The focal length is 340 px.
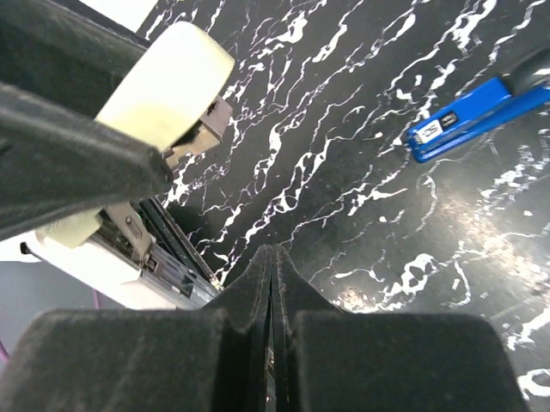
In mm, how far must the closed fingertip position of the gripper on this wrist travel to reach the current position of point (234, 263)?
279

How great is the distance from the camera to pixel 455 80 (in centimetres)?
33.5

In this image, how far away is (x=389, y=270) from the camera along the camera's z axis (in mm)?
344

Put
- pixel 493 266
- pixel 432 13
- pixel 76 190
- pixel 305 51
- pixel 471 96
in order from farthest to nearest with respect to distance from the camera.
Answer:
pixel 305 51 → pixel 432 13 → pixel 493 266 → pixel 471 96 → pixel 76 190

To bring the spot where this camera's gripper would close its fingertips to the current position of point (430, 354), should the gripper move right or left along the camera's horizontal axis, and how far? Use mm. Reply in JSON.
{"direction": "right", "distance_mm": 16}

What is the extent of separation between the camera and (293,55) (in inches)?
16.23

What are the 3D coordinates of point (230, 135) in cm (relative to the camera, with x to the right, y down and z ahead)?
(-5.8, -9.7, 43.9)

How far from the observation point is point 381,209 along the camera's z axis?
353 mm

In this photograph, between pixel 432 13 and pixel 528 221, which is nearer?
pixel 528 221

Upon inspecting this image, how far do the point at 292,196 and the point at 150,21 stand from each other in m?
0.371

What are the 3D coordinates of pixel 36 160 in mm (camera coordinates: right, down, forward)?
(-56, -12, 78)

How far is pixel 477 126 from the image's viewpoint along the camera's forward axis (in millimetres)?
313

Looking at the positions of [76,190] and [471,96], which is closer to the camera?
[76,190]

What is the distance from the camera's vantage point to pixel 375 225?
35.4 cm

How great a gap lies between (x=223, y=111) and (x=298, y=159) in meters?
0.315

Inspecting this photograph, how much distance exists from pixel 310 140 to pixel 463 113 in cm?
16.0

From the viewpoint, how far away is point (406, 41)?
1.174 ft

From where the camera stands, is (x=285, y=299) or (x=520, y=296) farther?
(x=520, y=296)

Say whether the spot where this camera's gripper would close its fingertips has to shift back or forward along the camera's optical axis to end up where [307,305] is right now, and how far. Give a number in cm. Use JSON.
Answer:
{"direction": "back", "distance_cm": 6.6}

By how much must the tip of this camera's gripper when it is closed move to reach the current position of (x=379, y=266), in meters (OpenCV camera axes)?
(0.109, 0.039, 0.200)

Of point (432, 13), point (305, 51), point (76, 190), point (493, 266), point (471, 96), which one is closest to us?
point (76, 190)

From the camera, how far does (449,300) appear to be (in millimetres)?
320

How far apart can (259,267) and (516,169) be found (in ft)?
0.995

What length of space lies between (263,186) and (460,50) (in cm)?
25.3

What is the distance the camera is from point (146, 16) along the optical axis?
52.5 cm

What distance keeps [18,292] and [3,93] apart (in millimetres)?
691

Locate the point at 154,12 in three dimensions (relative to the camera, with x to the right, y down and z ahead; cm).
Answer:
(-18.9, -30.7, 51.9)
